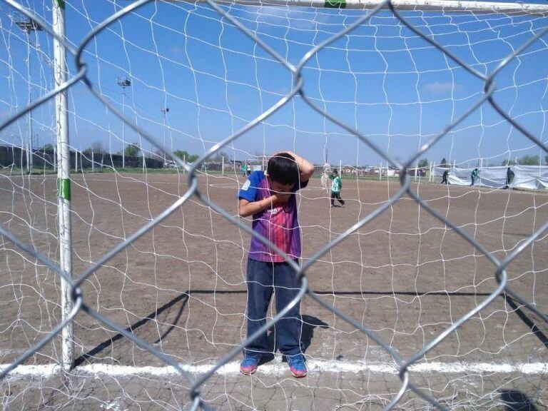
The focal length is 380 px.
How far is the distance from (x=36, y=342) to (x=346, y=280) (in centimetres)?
336

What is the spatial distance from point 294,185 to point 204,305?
199 centimetres

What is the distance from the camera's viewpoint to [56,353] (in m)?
2.82

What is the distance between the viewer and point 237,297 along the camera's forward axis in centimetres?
414

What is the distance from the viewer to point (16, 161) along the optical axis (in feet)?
10.9

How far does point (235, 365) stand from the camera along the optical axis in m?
2.82

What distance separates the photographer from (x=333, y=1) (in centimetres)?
287

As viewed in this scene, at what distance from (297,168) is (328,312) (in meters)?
1.95

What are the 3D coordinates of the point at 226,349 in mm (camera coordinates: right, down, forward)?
(-386, 1170, 3057)

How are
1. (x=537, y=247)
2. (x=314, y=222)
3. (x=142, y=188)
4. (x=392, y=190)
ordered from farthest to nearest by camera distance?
1. (x=142, y=188)
2. (x=392, y=190)
3. (x=314, y=222)
4. (x=537, y=247)

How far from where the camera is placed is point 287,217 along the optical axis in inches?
103

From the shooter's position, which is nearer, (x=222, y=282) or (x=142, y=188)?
(x=222, y=282)

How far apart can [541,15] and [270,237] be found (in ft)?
9.37

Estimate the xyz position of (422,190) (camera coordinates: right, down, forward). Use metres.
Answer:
(5.10, -0.53, 12.88)

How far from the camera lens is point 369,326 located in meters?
3.48

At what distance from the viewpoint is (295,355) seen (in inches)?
107

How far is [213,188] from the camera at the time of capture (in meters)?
16.0

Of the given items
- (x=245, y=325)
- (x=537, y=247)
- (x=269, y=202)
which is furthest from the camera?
(x=537, y=247)

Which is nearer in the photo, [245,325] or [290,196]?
[290,196]

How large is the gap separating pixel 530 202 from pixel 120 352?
56.0 feet

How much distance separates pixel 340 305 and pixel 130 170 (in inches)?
192

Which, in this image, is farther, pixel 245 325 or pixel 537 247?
pixel 537 247

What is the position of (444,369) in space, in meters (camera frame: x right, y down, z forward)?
(1.26, 1.22, 2.78)
